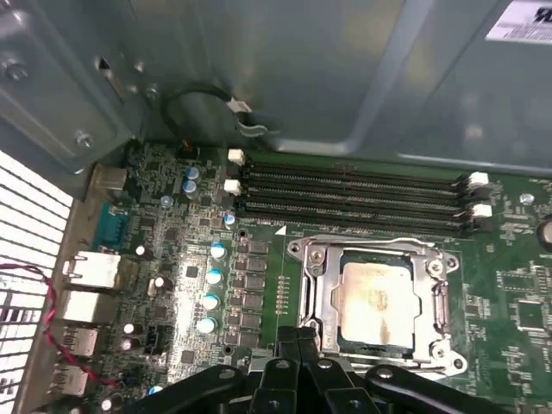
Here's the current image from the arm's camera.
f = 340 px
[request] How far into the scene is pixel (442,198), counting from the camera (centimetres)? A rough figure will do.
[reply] 21
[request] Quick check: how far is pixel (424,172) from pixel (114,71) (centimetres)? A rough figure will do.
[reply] 19
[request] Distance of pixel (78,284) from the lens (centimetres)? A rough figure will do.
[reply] 17
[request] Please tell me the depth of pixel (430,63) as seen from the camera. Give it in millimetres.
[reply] 143
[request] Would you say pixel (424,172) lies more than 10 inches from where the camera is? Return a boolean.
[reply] false
